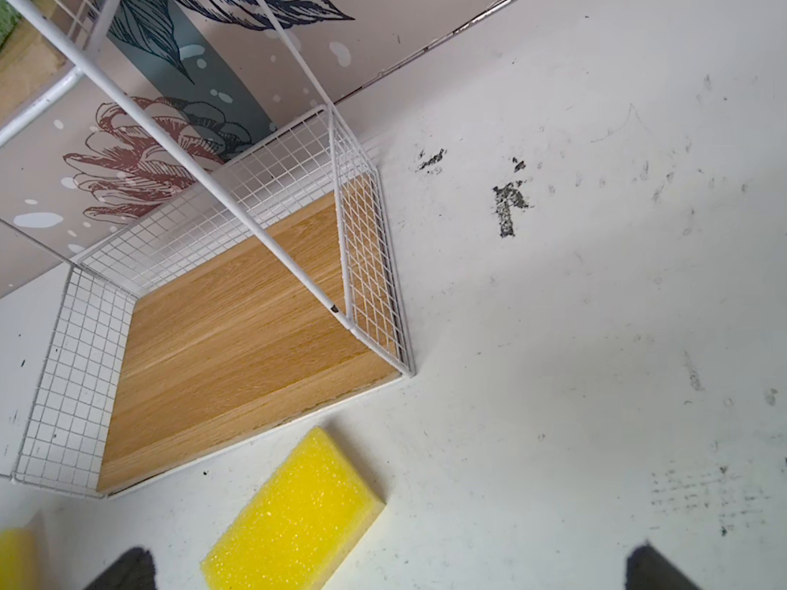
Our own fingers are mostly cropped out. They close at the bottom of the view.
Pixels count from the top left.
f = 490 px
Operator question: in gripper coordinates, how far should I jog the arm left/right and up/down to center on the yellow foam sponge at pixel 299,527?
2.1 inches to the left and 6.5 inches down
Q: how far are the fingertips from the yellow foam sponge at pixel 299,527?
8.9 inches
